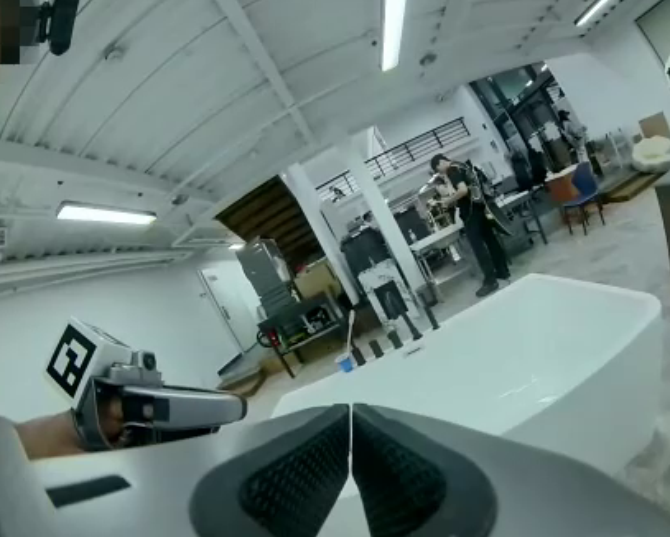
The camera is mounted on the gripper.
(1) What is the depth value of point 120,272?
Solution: 118.4 in
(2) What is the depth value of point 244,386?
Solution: 122.6 in
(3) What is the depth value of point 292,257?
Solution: 180.7 in
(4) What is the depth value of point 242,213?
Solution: 159.5 in
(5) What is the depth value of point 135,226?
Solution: 115.3 in
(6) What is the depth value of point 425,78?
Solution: 113.1 in
